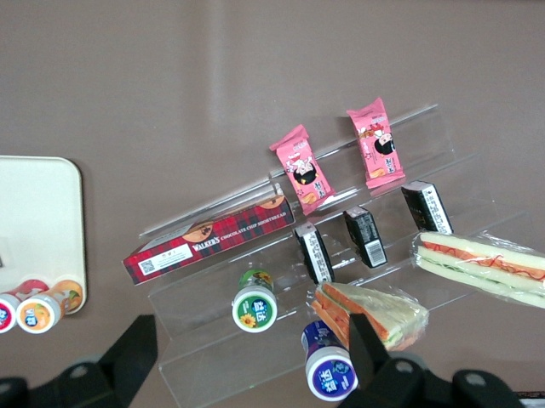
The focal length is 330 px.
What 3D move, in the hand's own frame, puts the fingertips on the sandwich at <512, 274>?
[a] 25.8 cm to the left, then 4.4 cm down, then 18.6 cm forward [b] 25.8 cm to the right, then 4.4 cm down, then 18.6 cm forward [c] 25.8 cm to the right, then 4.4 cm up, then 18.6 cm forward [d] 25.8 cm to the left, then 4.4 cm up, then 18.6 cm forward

[b] 25.8 cm to the right, then 4.4 cm down, then 18.6 cm forward

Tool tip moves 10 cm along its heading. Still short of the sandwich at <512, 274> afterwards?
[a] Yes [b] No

[a] Yes

